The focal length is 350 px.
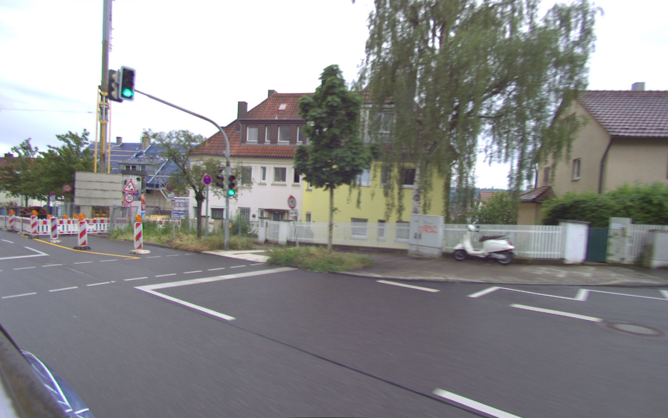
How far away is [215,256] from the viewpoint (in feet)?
42.5

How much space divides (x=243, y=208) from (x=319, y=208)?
7.75m

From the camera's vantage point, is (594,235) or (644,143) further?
(644,143)

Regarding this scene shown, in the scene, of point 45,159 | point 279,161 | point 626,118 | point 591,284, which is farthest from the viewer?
point 45,159

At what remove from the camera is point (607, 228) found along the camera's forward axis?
1081 centimetres

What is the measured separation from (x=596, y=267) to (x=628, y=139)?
7.79 meters

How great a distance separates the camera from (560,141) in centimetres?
1215

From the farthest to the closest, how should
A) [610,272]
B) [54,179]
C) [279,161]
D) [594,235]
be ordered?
[54,179] > [279,161] > [594,235] > [610,272]

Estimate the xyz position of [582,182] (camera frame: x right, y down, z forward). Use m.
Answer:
(12.39, -1.19, 16.94)

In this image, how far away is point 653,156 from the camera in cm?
1424

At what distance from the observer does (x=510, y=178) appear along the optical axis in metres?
13.0

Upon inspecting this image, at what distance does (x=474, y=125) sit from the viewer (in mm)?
10532

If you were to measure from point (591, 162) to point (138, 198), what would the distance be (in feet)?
83.7

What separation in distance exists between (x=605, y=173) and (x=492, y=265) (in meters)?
9.02

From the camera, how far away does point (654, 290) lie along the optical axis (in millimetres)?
8006

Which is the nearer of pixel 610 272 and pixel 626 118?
pixel 610 272

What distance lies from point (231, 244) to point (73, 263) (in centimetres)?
550

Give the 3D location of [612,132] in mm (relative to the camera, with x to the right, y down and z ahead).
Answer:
(11761, -3036, 14391)

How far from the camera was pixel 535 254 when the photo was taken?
1029cm

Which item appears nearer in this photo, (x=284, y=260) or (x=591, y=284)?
(x=591, y=284)

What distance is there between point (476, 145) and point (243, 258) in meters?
8.24

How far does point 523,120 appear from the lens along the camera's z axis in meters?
10.7

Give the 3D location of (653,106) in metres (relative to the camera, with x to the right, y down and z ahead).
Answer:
(15.29, -4.64, 16.32)
